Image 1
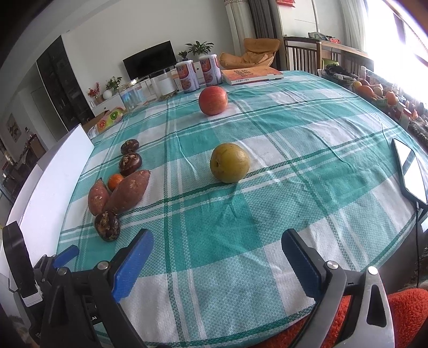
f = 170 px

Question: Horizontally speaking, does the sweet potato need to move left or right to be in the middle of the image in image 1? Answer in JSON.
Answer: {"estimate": "right"}

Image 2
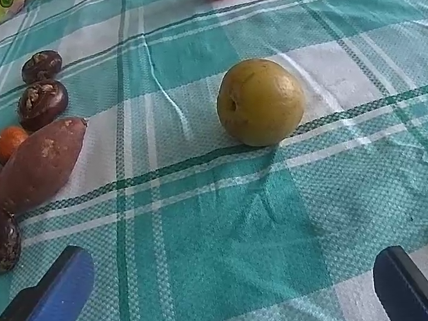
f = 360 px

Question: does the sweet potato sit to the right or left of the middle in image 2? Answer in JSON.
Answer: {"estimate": "left"}

